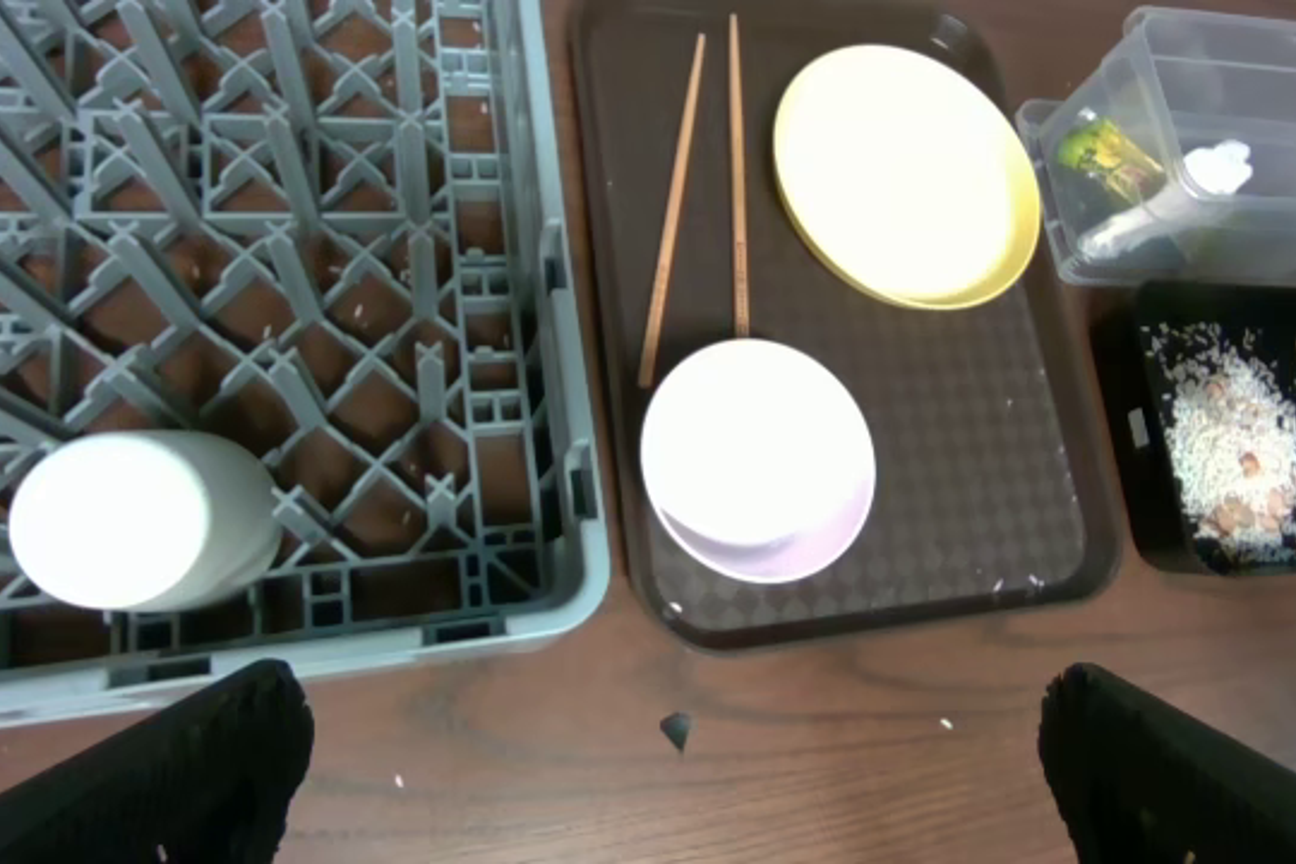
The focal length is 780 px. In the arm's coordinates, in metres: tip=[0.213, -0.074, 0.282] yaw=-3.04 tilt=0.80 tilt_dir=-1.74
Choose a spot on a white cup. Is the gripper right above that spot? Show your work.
White cup: pixel (145, 531)
Spot straight below the gripper: (495, 682)
Offset right in the image ≈ -0.122 m
Offset up in the image ≈ 0.047 m
Image right, in the arm's axes = (cos(yaw), sin(yaw)) = (cos(-3.04), sin(-3.04)) = (-0.995, -0.101)
Image up, in the arm's axes = (-sin(yaw), cos(yaw)) = (0.101, -0.995)
Move = offset right * image right + offset up * image up = -0.122 * (-0.995, -0.101) + 0.047 * (0.101, -0.995) = (0.126, -0.034) m
New position = tip + move = (0.213, -0.074) + (0.126, -0.034) = (0.339, -0.108) m
Length of the move = sqrt(0.126^2 + (-0.034)^2) = 0.131 m
Lined up (within 0.02 m)? 0.131 >= 0.02, so no
